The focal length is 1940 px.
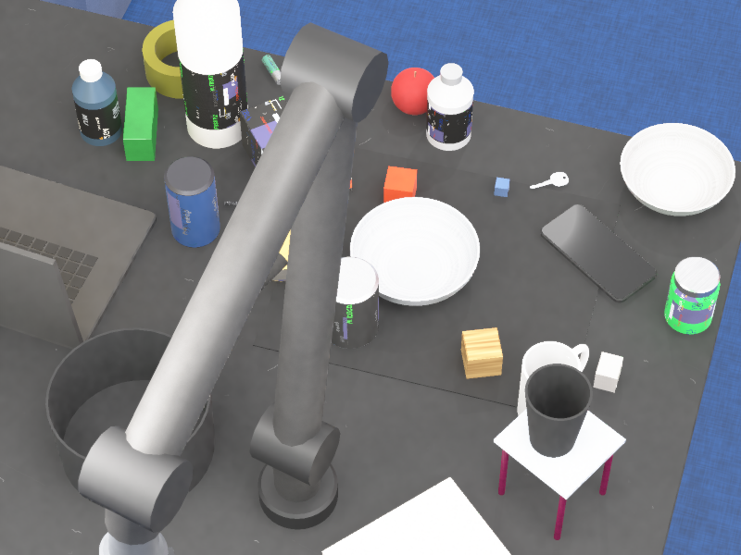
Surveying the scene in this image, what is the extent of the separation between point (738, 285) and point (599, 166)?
0.958 m

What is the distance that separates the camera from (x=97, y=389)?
2.480m

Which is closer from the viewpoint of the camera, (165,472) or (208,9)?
(165,472)

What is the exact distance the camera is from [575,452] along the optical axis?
2.285 meters

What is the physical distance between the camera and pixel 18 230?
262.6 cm

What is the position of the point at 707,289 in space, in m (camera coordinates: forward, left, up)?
(2.460, -0.427, -0.016)

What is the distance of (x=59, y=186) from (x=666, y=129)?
33.16 inches

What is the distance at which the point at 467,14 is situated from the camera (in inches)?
156.56

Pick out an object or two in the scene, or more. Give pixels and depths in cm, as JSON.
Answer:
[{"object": "block", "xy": [502, 187], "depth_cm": 265.6}, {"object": "can", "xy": [192, 202], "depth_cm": 253.7}]

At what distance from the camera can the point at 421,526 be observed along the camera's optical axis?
7.656 ft

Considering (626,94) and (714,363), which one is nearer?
(714,363)

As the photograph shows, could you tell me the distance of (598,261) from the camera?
2.595m

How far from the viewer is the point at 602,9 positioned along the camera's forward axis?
13.067 ft

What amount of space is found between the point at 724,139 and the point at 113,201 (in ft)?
5.061

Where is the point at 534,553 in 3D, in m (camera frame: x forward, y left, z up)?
(2.351, -0.199, -0.335)

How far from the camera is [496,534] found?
2.367m

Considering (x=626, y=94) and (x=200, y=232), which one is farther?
(x=626, y=94)

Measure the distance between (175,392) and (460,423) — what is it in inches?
27.80
